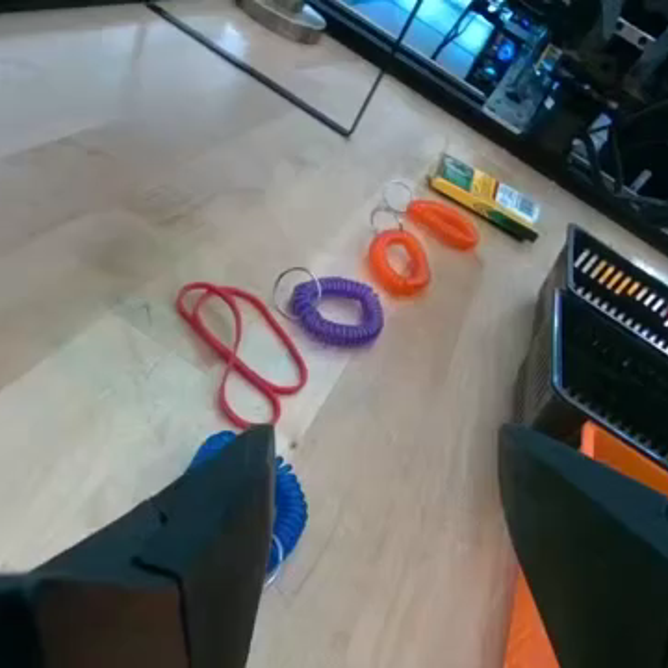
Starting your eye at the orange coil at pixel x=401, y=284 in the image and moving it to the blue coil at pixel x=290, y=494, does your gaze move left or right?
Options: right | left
left
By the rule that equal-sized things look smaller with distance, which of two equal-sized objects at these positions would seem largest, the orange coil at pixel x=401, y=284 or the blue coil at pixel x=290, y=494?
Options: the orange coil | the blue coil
the blue coil
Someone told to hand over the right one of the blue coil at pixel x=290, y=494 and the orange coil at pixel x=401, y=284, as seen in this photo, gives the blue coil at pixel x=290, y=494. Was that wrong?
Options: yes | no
yes
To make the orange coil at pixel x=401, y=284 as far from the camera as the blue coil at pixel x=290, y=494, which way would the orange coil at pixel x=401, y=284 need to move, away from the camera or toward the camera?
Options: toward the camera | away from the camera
toward the camera
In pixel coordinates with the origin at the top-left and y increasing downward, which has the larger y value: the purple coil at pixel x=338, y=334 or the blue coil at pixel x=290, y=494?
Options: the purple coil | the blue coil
the blue coil
